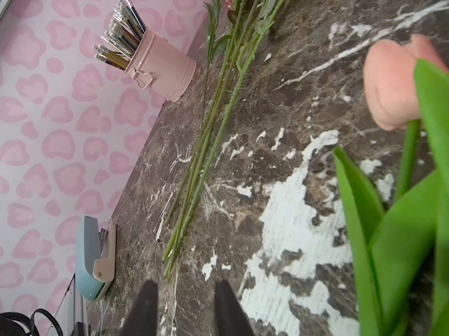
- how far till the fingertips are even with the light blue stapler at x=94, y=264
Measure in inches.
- 9.6 in
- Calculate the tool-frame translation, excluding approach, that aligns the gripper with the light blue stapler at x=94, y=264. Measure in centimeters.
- left 13.9 cm, down 27.4 cm
